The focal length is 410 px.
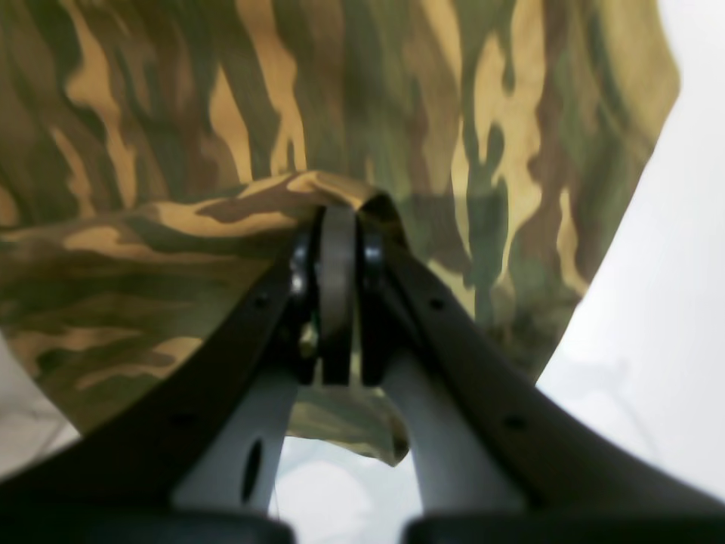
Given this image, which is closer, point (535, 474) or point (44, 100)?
point (535, 474)

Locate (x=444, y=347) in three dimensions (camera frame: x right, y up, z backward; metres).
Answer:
(0.014, -0.013, -0.071)

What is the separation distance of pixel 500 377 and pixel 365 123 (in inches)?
5.09

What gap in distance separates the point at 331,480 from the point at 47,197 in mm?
205

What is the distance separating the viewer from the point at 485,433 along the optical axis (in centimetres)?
5.6

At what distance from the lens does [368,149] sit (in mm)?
171

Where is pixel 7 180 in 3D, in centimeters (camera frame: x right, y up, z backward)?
(-16.6, 4.3, -18.7)

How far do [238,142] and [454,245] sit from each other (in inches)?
4.01

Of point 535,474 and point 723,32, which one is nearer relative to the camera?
point 535,474

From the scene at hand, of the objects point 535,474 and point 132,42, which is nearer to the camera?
point 535,474

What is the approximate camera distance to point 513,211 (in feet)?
0.563

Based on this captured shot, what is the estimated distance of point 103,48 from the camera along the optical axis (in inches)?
6.63

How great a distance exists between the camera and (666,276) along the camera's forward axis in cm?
17.6

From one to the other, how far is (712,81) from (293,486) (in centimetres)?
26.7

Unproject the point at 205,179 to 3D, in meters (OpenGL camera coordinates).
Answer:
(-0.069, 0.041, -0.180)

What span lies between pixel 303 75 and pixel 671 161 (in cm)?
14.6

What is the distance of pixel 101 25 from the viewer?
0.166 m

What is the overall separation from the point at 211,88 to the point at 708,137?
0.194 m

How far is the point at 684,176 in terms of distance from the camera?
0.534 ft

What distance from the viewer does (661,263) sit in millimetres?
174

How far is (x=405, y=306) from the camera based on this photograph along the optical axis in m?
0.084
